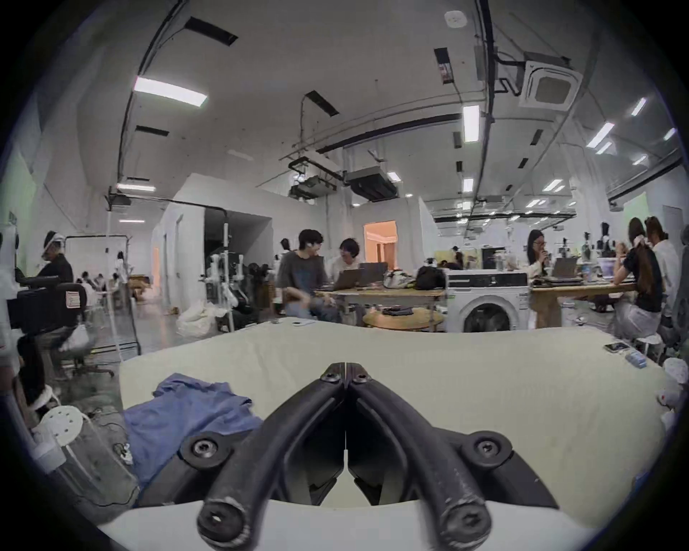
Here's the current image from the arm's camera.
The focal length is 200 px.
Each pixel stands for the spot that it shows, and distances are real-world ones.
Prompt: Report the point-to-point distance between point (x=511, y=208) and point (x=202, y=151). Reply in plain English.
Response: A string stretched from point (x=511, y=208) to point (x=202, y=151) would measure 12.27 m.

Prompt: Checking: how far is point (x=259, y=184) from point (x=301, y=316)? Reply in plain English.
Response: In the real scene, point (x=259, y=184) and point (x=301, y=316) are separated by 7.82 m, point to point.

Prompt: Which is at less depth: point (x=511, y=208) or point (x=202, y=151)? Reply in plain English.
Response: Comparing how far point (x=511, y=208) and point (x=202, y=151) are from the camera, the nearer is point (x=202, y=151).

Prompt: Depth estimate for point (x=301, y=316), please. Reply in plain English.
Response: Point (x=301, y=316) is at a depth of 1.86 m.

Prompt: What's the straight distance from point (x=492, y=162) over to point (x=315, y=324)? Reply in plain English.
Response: Point (x=315, y=324) lies at a distance from point (x=492, y=162) of about 8.93 m.

